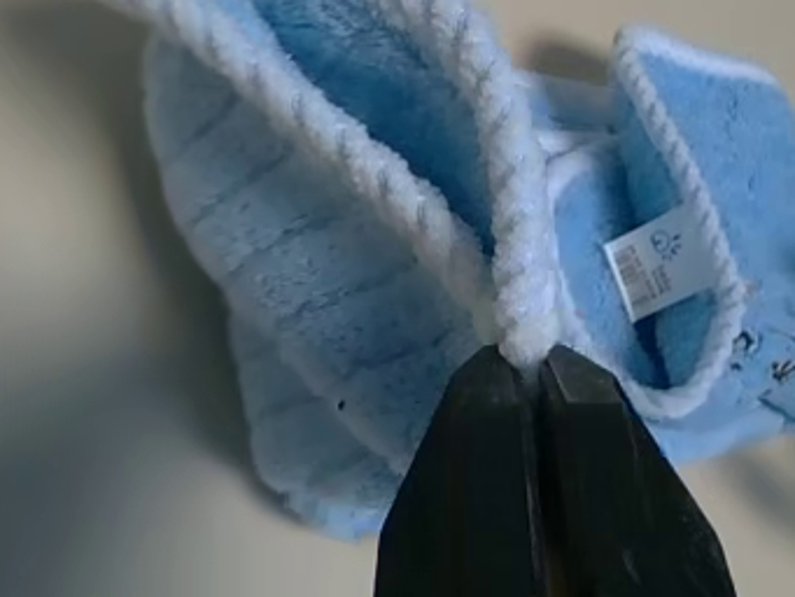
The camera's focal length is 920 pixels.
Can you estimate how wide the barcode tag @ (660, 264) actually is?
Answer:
roughly 23 mm
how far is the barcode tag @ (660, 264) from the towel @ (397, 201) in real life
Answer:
roughly 130 mm
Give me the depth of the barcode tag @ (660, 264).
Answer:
roughly 237 mm
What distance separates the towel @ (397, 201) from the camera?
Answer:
roughly 124 mm
